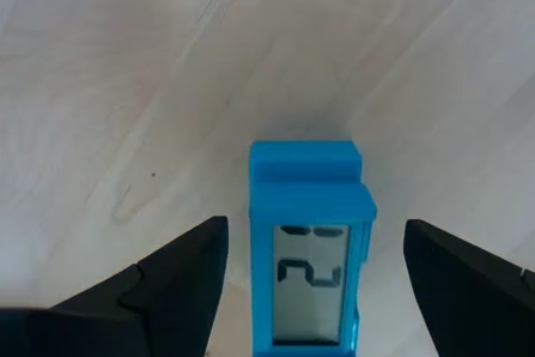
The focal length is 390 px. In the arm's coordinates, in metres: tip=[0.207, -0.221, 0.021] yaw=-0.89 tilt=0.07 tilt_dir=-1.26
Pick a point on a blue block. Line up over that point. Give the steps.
Blue block: at (310, 255)
Going straight down, the gripper lands at: (314, 234)
Offset right in the picture ≈ -0.001 m
Offset up in the picture ≈ -0.007 m
Picture right, in the arm's axes = (cos(yaw), sin(yaw)) = (cos(-0.89), sin(-0.89)) = (0.629, -0.777)
Picture up, in the arm's axes = (-sin(yaw), cos(yaw)) = (0.777, 0.629)
Move = offset right × picture right + offset up × picture up = -0.001 × (0.629, -0.777) + (-0.007) × (0.777, 0.629) = (-0.006, -0.004) m
Goal = tip + move = (0.207, -0.221) + (-0.006, -0.004) = (0.201, -0.225) m
Distance to move = √((-0.006)² + (-0.004)²) = 0.007 m
Lined up to begin with (within 0.02 m)? 0.007 < 0.02, so yes
